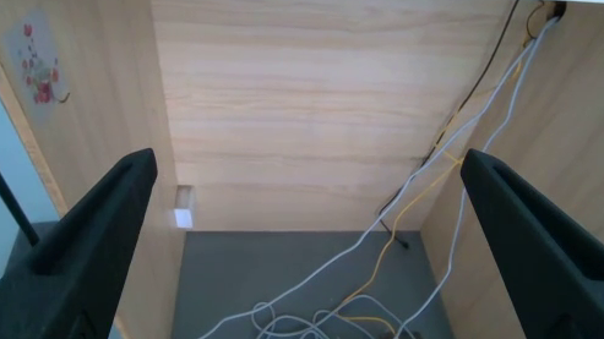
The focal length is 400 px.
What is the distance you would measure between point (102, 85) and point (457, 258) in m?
0.924

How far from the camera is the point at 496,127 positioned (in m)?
0.932

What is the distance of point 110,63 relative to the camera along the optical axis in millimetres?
501

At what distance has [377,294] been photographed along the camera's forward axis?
1.121 meters

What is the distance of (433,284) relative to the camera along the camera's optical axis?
3.817 feet

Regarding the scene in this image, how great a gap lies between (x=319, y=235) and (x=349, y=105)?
0.446 metres

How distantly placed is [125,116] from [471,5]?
25.23 inches

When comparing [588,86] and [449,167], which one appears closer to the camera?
[588,86]

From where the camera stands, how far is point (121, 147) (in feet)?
1.790

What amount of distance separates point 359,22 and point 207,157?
454 millimetres

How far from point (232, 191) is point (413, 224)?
1.795 ft

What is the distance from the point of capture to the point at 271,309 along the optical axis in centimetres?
105.6

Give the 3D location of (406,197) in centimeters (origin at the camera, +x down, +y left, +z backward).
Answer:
(8.2, -28.4, -116.1)

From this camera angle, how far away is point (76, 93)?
39.7cm

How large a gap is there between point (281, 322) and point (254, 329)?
0.069 m

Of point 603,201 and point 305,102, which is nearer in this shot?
point 603,201

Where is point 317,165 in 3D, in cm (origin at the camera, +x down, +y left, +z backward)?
(-0.5, -3.8, -104.1)

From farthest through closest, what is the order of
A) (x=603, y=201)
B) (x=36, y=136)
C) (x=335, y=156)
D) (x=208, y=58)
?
(x=335, y=156)
(x=208, y=58)
(x=603, y=201)
(x=36, y=136)

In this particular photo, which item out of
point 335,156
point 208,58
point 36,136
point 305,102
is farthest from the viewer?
point 335,156

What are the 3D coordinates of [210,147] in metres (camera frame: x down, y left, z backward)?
(-0.047, 0.213, -0.961)

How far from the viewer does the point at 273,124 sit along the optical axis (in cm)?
93.4

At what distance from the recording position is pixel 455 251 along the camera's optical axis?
1087 millimetres

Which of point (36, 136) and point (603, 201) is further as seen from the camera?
point (603, 201)
